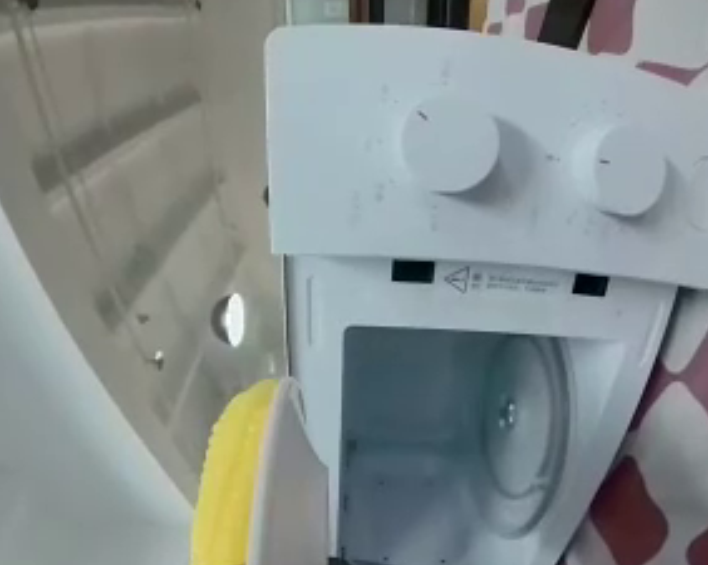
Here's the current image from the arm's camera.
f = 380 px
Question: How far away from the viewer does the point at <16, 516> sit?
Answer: Somewhere near 1785 millimetres.

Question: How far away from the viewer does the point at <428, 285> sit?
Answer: Somewhere near 202 millimetres.

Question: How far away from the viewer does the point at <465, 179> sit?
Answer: Somewhere near 145 millimetres.

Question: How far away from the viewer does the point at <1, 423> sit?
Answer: Somewhere near 1701 millimetres.

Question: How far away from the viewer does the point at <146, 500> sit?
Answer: Somewhere near 2255 millimetres.

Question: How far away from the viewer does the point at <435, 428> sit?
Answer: Somewhere near 524 millimetres.

